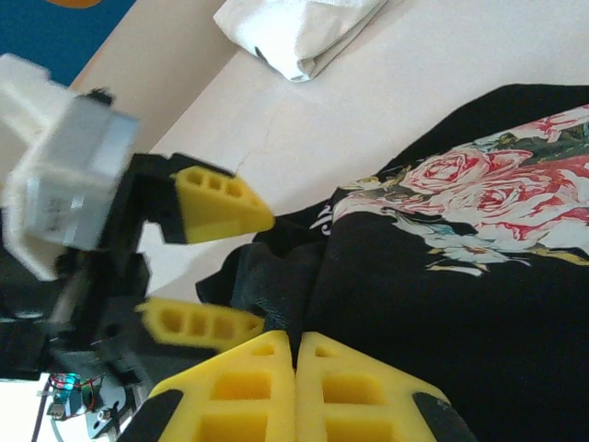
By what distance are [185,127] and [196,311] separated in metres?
0.455

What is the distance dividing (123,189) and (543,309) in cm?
19.1

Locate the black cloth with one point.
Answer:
[479,295]

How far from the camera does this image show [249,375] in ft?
0.234

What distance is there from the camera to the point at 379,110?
36.3 cm

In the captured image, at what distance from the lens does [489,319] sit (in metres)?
0.129

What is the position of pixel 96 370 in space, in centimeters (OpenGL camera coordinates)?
(-9.2, -7.0, -16.8)

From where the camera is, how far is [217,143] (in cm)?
49.3

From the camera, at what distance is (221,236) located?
23.4 centimetres

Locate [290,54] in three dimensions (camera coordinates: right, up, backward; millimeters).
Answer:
(-3, 189, -409)

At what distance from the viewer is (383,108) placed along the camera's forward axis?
360 mm

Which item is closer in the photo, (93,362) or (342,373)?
(342,373)

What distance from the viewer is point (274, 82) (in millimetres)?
475

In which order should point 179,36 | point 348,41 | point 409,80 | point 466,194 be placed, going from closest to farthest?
point 466,194 < point 409,80 < point 348,41 < point 179,36

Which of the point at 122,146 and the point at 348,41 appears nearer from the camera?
the point at 122,146

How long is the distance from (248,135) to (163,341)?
353mm

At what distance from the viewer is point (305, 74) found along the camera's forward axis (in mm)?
418

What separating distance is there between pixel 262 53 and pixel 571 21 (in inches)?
12.60
